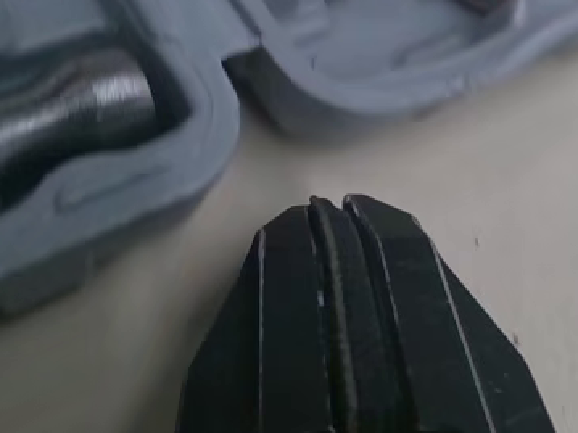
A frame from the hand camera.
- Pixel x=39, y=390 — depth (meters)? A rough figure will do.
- roughly 0.09m
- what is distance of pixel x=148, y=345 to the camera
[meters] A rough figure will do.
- roughly 0.10m
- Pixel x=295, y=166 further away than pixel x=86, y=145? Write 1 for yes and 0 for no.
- 1
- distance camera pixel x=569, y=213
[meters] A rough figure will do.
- roughly 0.12m
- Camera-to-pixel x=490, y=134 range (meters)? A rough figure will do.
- roughly 0.13m
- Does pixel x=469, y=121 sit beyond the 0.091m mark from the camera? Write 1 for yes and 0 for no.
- 1
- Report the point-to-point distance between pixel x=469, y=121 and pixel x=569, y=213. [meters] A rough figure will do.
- roughly 0.03m
